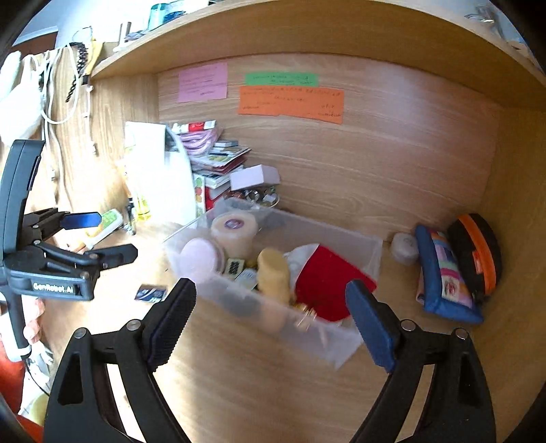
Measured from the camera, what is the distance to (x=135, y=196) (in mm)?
411

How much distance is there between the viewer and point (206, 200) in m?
0.383

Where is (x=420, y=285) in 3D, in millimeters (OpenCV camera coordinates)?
(240, 96, 266)

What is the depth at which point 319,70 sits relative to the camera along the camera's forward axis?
11.15 inches

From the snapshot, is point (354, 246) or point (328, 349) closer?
point (328, 349)

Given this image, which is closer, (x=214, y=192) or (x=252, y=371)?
(x=252, y=371)

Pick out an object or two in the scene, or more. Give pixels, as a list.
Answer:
- orange zip [480,250]

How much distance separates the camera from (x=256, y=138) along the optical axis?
40.1cm

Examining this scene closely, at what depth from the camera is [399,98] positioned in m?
0.253

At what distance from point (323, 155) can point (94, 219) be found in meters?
0.393

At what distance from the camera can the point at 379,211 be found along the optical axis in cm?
36.8

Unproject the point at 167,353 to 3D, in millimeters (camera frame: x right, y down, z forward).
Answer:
(-41, 51, 64)

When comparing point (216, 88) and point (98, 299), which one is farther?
point (216, 88)

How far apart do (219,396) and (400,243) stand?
14.62 inches

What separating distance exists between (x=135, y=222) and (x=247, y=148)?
0.302 meters

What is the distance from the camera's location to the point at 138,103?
38.0cm

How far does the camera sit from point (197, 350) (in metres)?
0.198

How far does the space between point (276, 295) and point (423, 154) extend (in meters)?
0.336
